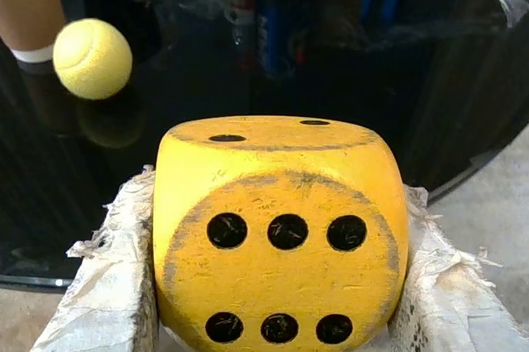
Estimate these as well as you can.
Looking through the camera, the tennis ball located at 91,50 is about 36 cm away.
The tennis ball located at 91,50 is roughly 6 cm across.
